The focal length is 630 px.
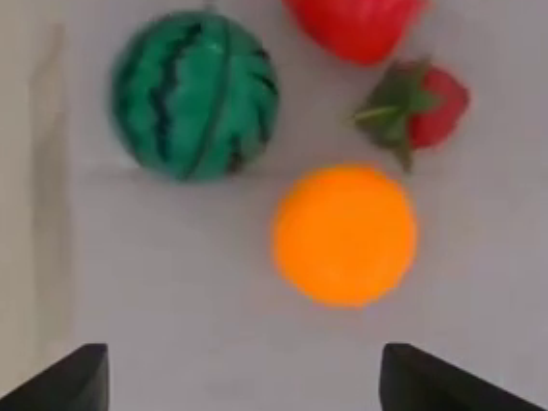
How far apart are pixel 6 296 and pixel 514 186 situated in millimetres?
222

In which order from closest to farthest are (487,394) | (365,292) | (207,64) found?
1. (487,394)
2. (207,64)
3. (365,292)

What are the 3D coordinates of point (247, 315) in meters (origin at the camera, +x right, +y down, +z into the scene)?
(-0.012, 0.048, 0.270)

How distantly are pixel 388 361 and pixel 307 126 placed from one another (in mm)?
168

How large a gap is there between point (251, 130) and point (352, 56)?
0.149 ft

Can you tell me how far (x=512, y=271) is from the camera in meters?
0.269

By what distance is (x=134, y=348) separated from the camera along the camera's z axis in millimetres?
271

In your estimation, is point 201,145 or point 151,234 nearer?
point 201,145

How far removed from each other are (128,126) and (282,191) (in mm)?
78

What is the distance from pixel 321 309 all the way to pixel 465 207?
0.072 metres

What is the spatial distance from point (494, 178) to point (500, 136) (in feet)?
0.055

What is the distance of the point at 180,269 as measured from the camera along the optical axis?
0.268 m

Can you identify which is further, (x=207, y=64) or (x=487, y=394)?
(x=207, y=64)

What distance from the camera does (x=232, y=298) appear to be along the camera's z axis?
0.269 meters

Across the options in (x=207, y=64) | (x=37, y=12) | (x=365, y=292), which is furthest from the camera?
(x=37, y=12)

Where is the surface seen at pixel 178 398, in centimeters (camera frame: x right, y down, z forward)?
(-4.3, 8.7, 27.2)

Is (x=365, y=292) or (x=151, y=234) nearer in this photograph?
(x=365, y=292)

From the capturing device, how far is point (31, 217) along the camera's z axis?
268 millimetres

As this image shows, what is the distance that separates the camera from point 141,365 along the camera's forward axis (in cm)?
27.1

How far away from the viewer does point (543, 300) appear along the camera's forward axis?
0.270m

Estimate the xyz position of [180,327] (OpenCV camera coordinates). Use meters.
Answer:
(-0.042, 0.054, 0.270)

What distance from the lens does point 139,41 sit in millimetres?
212

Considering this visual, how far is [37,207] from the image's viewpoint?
0.267 meters
